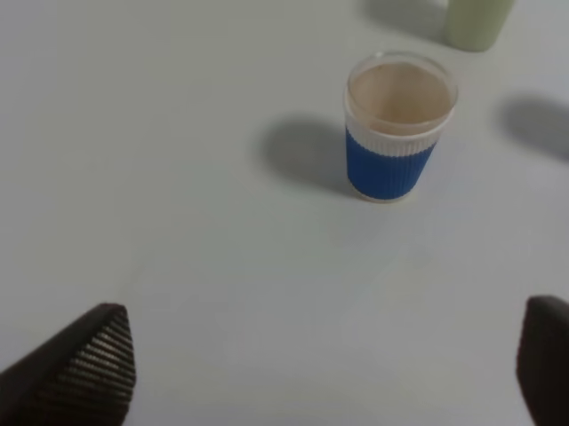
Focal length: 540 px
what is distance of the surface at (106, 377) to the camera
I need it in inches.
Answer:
approx. 4.1 in
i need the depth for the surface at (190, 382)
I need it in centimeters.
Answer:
approx. 30.3 cm
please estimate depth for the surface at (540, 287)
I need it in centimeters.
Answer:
approx. 33.9 cm
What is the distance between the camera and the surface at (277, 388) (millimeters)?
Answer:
approx. 300 mm
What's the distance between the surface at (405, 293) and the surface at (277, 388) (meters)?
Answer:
approx. 0.100 m
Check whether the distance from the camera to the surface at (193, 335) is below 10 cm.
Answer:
no
